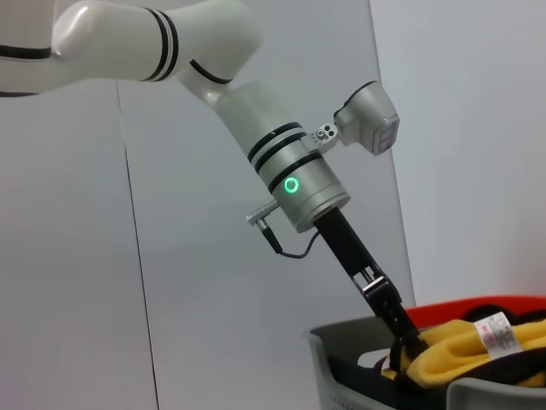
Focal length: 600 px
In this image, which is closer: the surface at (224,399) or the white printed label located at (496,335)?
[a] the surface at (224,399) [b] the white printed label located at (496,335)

[b]

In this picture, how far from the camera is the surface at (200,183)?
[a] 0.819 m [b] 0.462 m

[a]

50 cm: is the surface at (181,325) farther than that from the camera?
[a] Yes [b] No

[a]

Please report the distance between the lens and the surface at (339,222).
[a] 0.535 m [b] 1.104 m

[a]

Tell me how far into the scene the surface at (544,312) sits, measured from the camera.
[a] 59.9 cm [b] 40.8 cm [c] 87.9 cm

[a]

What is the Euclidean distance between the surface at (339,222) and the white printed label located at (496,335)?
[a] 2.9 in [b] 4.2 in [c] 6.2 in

[c]

